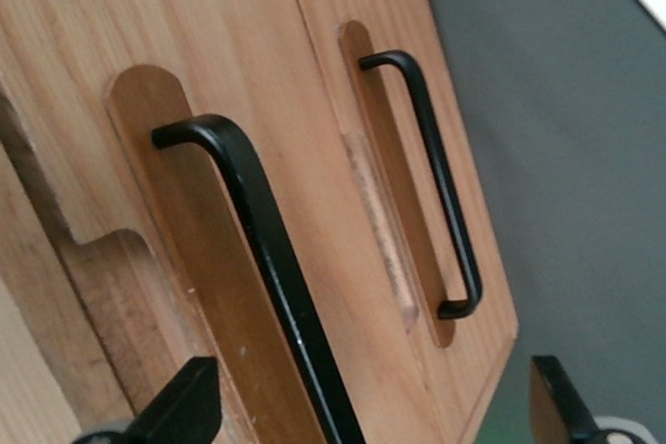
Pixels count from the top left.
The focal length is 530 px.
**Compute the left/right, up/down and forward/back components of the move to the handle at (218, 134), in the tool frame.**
left: 4.6 centimeters, up: 6.7 centimeters and forward: 1.5 centimeters

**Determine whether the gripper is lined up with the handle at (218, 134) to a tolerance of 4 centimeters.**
no

